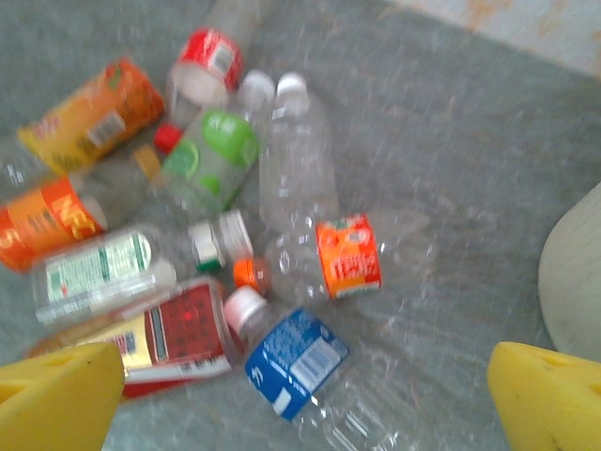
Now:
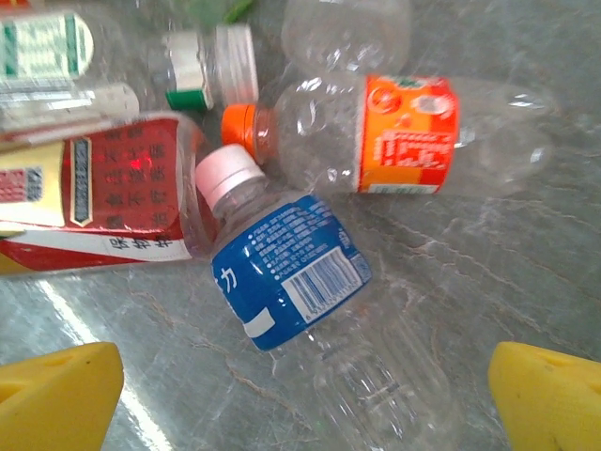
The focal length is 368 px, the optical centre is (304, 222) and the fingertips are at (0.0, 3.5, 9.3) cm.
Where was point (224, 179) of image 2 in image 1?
[242, 312]
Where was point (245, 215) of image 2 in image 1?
[260, 332]
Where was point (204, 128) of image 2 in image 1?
[221, 279]
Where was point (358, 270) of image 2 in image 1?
[337, 349]
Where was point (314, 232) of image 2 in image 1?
[303, 331]
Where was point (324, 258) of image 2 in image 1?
[314, 347]
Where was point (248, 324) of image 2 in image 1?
[275, 403]
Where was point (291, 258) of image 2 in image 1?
[293, 352]
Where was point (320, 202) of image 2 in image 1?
[305, 311]
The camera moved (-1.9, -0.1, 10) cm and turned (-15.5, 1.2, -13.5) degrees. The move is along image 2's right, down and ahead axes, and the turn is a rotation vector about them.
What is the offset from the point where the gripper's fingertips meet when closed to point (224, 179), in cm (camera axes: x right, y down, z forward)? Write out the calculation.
In image 1: (242, 312)
Lens distortion: small
With the camera's turn undone = (242, 312) rotated by (15.5, -1.2, 13.5) degrees = (228, 194)
Parallax in y = 194 − 179 = 15 px
Pixels from centre = 194 − 222 = -28 px
Depth = (focal length × move down − pixels from centre × move ahead) ÷ parallax = (368 × (-0.1) − (-28) × 10) ÷ 15 = (-36.8 − (-280)) ÷ 15 = 243.2 ÷ 15 = 16.2 cm
Right of the camera = (x − centre x) × depth ÷ focal length = (224 − 304) × 16.2 ÷ 368 = -3.5 cm
Down from the camera = (y − centre y) × depth ÷ focal length = (179 − 222) × 16.2 ÷ 368 = -1.9 cm
From the fingertips = (right, down, depth) − fingertips = (-3.5, -1.9, 16.2) − (0.0, 3.5, 9.3) = (-3.5, -5.4, 6.9) cm
Would the fingertips close on that exact spot? no
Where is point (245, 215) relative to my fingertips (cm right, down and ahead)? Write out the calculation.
In image 1: (260, 332)
Lens distortion: small
With the camera's turn undone = (260, 332) rotated by (15.5, -1.2, 13.5) degrees = (242, 217)
Parallax in x = 242 − 245 = -3 px, too small to triangulate
Estimated depth ≈ 15.9 cm
Right of the camera = (x − centre x) × depth ÷ focal length = (245 − 304) × 15.9 ÷ 368 = -2.5 cm
Down from the camera = (y − centre y) × depth ÷ focal length = (215 − 222) × 15.9 ÷ 368 = -0.3 cm
From the fingertips = (right, down, depth) − fingertips = (-2.5, -0.3, 15.9) − (0.0, 3.5, 9.3) = (-2.5, -3.8, 6.6) cm
Would the fingertips close on that exact spot? no
